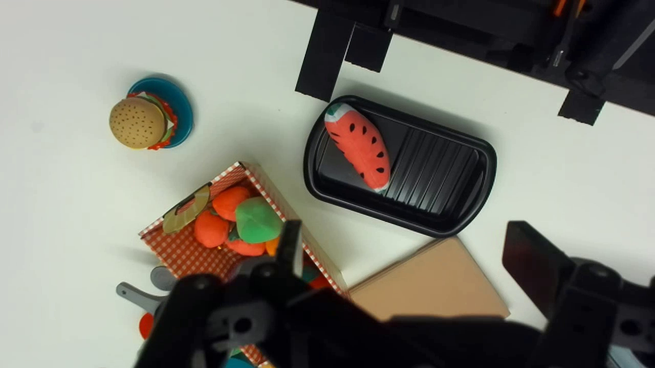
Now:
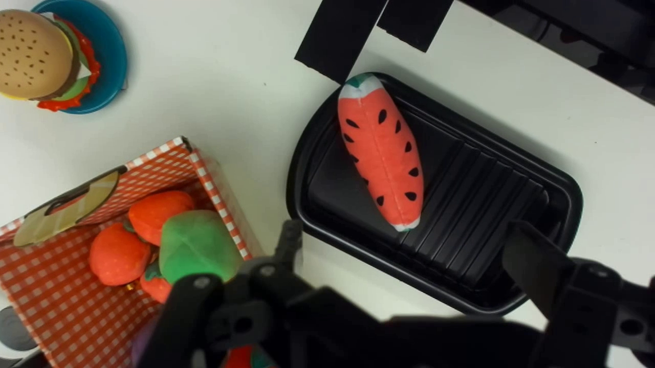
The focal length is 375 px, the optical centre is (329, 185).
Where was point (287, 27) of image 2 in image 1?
[287, 71]
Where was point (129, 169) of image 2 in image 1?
[213, 183]
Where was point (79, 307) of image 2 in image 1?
[196, 262]
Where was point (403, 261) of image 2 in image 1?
[386, 209]
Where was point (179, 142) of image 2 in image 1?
[237, 164]
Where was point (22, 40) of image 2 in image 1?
[138, 118]
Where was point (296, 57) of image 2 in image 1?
[295, 89]
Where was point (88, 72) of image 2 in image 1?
[171, 124]
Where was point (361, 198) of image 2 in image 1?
[352, 173]
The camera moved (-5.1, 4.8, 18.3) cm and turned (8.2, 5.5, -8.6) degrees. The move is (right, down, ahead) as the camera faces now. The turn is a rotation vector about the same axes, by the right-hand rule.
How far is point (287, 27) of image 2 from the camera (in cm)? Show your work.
In image 1: (287, 71)
Lens distortion: small
Corrected for the turn = (287, 71) rotated by (-8.2, -5.5, 8.6) degrees = (265, 119)
Disparity in y = 119 - 27 = 92 px
Pixels from centre = 119 - 185 = -66 px
Depth = (focal length * move down - pixels from centre * move ahead) / disparity = (375 * 4.8 - (-66) * 18.3) / 92 = (1800 - (-1207.8)) / 92 = 3007.8 / 92 = 32.7 cm
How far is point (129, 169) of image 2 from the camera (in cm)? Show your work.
In image 1: (213, 183)
Lens distortion: small
Corrected for the turn = (213, 183) rotated by (-8.2, -5.5, 8.6) degrees = (169, 217)
Disparity in y = 217 - 169 = 48 px
Pixels from centre = 217 - 185 = 32 px
Depth = (focal length * move down - pixels from centre * move ahead) / disparity = (375 * 4.8 - 32 * 18.3) / 48 = (1800 - 585.6) / 48 = 1214.4 / 48 = 25.3 cm
